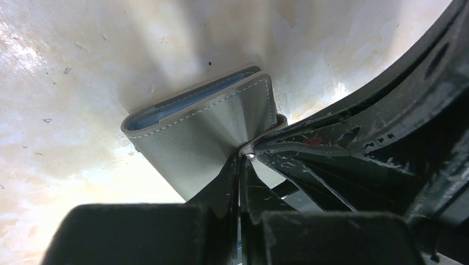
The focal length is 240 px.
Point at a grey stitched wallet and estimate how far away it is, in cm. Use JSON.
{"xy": [188, 131], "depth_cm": 12.1}
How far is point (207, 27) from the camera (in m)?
0.105
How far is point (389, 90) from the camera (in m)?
0.079
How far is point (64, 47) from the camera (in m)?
0.092
